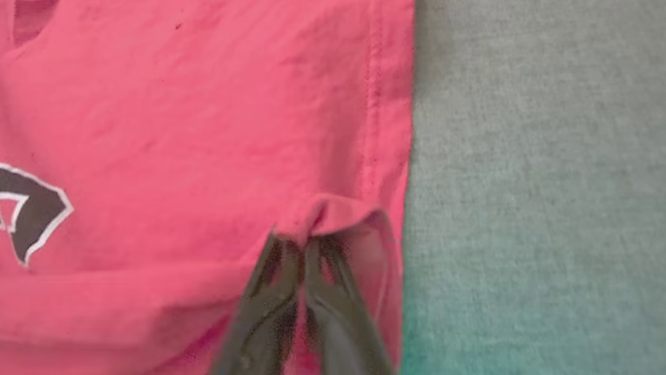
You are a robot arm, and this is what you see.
Q: Taking 3 in as the threshold, is the point at x=604, y=288 beyond it from the camera?
A: yes
Q: Taking 20 in as the threshold, is the garment at x=173, y=76 beyond it from the camera?
A: no
Q: Taking 20 in as the threshold, is the point at x=39, y=120 beyond it from the camera?
A: no
Q: Taking 2 in as the threshold, is the point at x=258, y=210 beyond it from the camera?
A: yes
